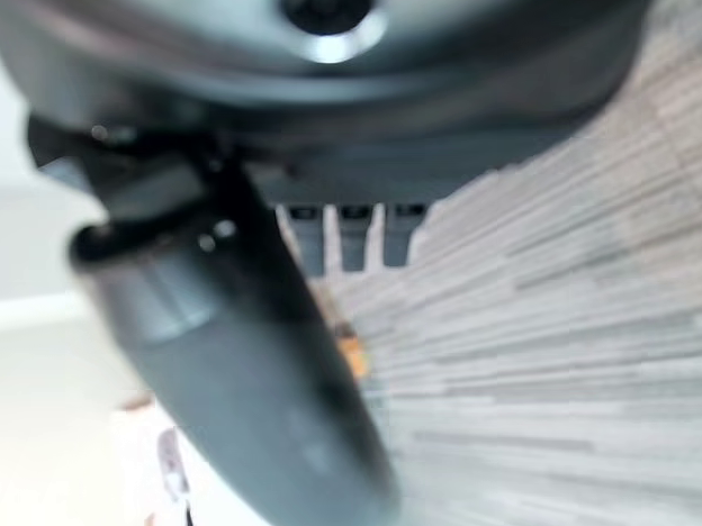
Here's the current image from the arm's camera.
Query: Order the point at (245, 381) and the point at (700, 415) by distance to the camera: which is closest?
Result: The point at (245, 381).
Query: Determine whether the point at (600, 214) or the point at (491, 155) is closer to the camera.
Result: The point at (491, 155).
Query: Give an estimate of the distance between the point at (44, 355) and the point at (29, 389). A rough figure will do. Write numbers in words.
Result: Sixteen centimetres.
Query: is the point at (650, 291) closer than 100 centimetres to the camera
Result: Yes.
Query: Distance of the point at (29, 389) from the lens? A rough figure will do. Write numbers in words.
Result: One hundred fifty-four centimetres.
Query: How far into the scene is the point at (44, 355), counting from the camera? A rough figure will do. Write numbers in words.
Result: One hundred sixty-two centimetres.
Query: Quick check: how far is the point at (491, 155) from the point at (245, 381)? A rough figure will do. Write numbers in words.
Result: Six centimetres.
